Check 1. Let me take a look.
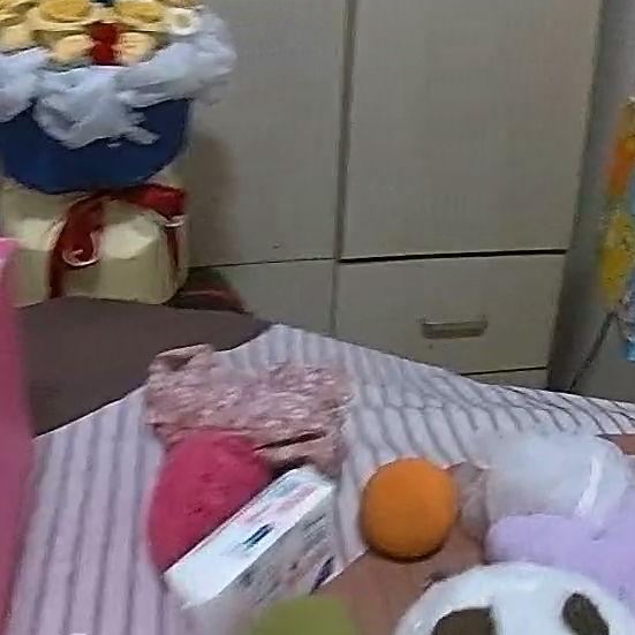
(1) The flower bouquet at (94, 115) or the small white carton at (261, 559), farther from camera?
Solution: The flower bouquet.
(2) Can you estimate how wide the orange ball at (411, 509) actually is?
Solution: 4.2 cm.
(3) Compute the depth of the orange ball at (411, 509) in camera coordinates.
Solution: 34.7 cm.
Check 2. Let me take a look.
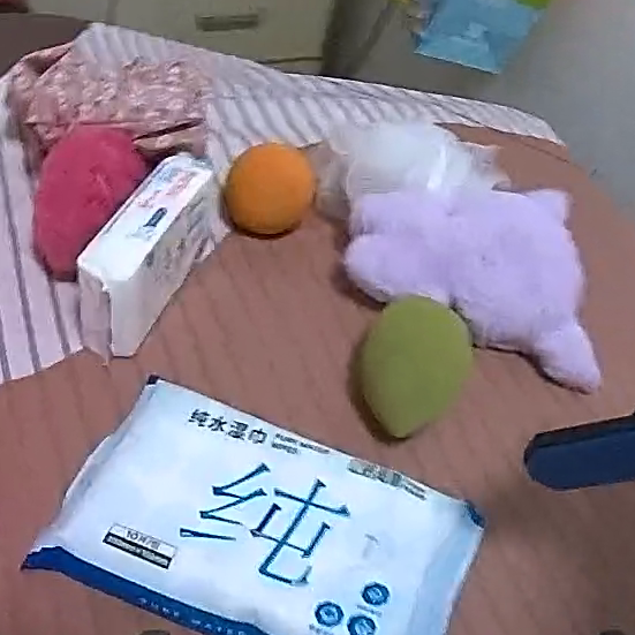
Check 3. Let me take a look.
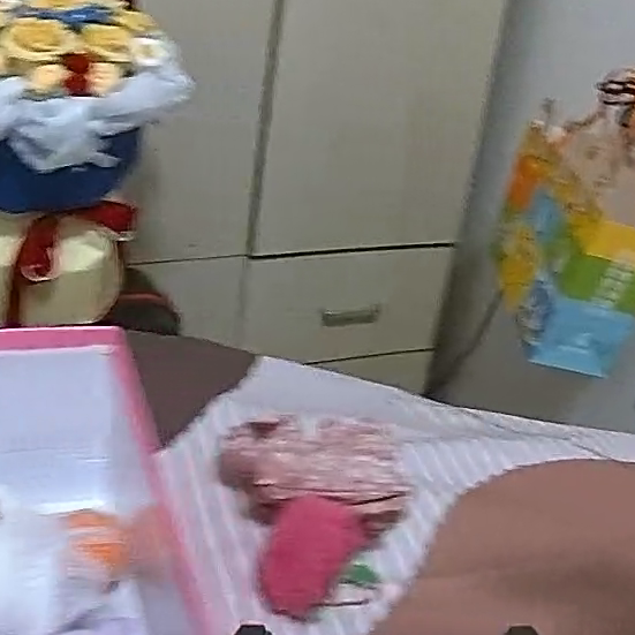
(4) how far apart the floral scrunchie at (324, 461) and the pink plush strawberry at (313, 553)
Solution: 5.3 cm.
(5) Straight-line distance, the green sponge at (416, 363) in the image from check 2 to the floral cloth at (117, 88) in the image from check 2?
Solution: 17.0 cm.
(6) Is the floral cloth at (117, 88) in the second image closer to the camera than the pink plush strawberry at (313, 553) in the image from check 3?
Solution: Yes.
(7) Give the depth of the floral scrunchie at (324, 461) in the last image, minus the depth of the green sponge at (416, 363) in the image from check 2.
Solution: 12.8 cm.
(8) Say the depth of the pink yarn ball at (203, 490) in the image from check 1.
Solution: 31.5 cm.
